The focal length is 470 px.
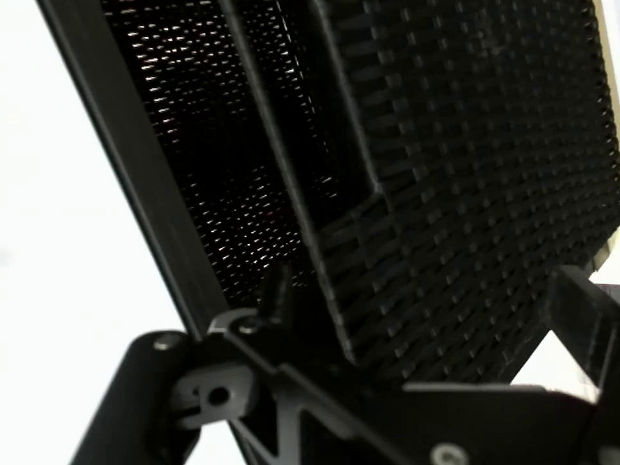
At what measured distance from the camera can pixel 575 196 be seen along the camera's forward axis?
312mm

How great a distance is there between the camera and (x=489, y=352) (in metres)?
0.238

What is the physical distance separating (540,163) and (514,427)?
0.236m

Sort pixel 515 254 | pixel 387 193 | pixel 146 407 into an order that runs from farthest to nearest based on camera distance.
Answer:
pixel 515 254
pixel 387 193
pixel 146 407

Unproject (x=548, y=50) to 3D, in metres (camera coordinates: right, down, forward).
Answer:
(0.153, -0.117, 0.297)

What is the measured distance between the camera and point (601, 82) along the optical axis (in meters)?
0.346

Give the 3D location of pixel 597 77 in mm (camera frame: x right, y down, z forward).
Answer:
(212, -115, 340)

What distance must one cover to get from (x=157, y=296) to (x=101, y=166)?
0.165 feet

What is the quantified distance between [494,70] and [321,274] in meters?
0.164

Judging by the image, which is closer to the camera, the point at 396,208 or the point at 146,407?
the point at 146,407

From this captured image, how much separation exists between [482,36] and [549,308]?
15.9cm

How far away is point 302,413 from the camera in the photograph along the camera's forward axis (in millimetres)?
93

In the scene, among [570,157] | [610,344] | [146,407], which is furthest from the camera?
[570,157]

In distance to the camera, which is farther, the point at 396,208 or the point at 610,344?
the point at 396,208

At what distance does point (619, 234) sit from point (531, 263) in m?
0.219

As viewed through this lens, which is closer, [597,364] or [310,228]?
[597,364]

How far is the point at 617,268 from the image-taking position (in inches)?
17.04

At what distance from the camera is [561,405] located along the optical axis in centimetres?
9.0

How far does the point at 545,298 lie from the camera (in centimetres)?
27.7

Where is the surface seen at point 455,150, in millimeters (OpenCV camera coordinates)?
(71, -40, 227)

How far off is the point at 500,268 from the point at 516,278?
1.8cm

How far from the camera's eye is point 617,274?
1.426 feet

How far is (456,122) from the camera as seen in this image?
22.9 centimetres
